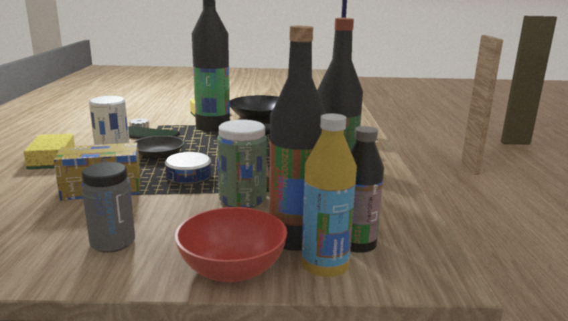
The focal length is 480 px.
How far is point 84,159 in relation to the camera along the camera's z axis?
79.5 centimetres

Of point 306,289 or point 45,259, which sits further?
point 45,259

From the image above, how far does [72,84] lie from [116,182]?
1214mm

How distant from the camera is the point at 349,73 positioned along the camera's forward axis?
76.7 cm

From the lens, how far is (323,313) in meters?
0.569

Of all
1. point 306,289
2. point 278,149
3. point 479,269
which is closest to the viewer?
point 306,289

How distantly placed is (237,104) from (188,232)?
74.1cm

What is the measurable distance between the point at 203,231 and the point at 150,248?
8.1 centimetres

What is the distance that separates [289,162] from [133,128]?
671 mm

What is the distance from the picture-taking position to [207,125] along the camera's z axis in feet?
3.898

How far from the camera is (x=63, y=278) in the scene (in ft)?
1.979

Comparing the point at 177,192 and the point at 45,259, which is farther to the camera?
the point at 177,192

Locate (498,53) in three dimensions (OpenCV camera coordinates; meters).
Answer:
(1.101, -0.548, 2.477)

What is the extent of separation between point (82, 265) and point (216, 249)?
17.5cm

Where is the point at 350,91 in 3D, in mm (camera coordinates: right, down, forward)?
(106, -110, 765)

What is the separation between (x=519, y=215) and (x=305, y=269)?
1.935 m

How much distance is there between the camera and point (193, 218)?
65.1 cm

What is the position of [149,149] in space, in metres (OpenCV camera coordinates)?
(-0.291, -0.024, 1.048)

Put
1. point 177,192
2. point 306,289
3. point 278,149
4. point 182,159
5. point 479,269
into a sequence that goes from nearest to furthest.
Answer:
point 306,289
point 278,149
point 177,192
point 182,159
point 479,269

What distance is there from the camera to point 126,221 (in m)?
0.657

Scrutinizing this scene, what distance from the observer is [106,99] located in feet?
3.361

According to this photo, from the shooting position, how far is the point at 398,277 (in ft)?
2.037
